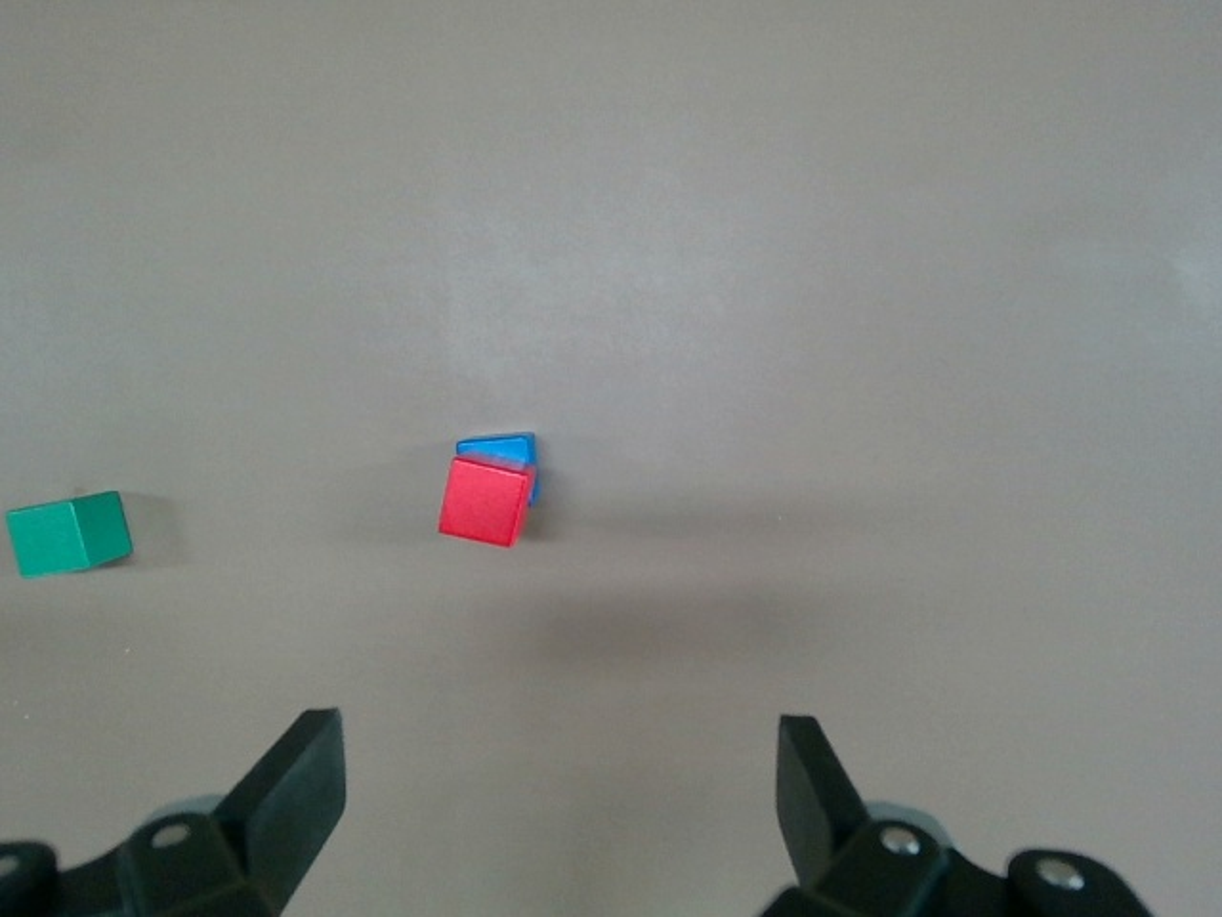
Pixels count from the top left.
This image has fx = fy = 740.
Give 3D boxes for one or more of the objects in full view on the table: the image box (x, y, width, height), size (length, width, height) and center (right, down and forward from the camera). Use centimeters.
green cube: [6, 491, 126, 88], [5.8, 5.0, 4.9], [-39.3, 5.4, 54.3] cm

